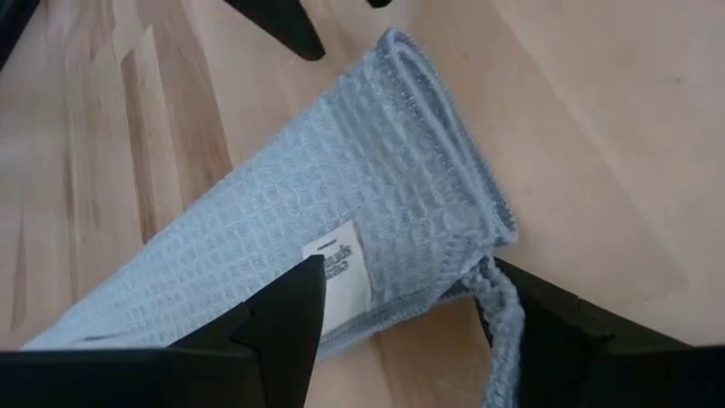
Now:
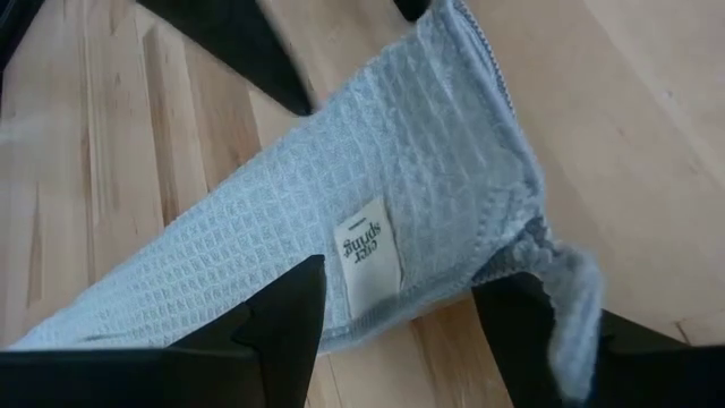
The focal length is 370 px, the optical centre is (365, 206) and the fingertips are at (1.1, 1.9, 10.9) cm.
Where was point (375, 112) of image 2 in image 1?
[334, 142]
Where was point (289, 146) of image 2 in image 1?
[255, 168]
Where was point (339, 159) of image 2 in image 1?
[303, 183]
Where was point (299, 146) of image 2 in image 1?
[264, 169]
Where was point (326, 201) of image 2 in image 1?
[291, 221]
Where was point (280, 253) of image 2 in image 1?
[251, 269]
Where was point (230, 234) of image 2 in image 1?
[203, 251]
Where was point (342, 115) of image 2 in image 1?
[303, 143]
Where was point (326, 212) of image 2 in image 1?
[292, 231]
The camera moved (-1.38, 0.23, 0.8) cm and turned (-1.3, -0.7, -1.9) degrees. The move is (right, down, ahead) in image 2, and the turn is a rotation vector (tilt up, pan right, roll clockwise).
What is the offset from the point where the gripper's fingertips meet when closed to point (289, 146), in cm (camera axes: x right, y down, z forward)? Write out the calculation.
Same point in image 1: (255, 168)
Lens distortion: small
Without the rotation = (255, 168) rotated by (1.3, 0.7, 1.9) degrees = (261, 156)
Shift in x = 261 − 289 = -28 px
Pixels from centre = 261 − 365 = -104 px
Depth = (focal length × move right − pixels from centre × move ahead) / shift = (370 × (-1.38) − (-104) × 0.8) / (-28) = (-510.6 − (-83.2)) / (-28) = -427.4 / (-28) = 15.3 cm
Right of the camera = (x − centre x) × depth / focal length = (289 − 365) × 15.3 / 370 = -3.1 cm
Down from the camera = (y − centre y) × depth / focal length = (146 − 206) × 15.3 / 370 = -2.5 cm
From the fingertips = (right, down, depth) − fingertips = (-3.1, -2.5, 15.3) − (1.1, 1.9, 10.9) = (-4.2, -4.4, 4.4) cm
Between the fingers? no
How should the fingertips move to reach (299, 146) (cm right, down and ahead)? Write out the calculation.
Same point in image 1: (264, 169)
Lens distortion: small
Without the rotation = (264, 169) rotated by (1.3, 0.7, 1.9) degrees = (270, 157)
Shift in x = 270 − 299 = -29 px
Pixels from centre = 270 − 365 = -95 px
Depth = (focal length × move right − pixels from centre × move ahead) / shift = (370 × (-1.38) − (-95) × 0.8) / (-29) = (-510.6 − (-76)) / (-29) = -434.6 / (-29) = 15.0 cm
Right of the camera = (x − centre x) × depth / focal length = (299 − 365) × 15.0 / 370 = -2.7 cm
Down from the camera = (y − centre y) × depth / focal length = (146 − 206) × 15.0 / 370 = -2.4 cm
From the fingertips = (right, down, depth) − fingertips = (-2.7, -2.4, 15.0) − (1.1, 1.9, 10.9) = (-3.8, -4.3, 4.1) cm
Between the fingers? no
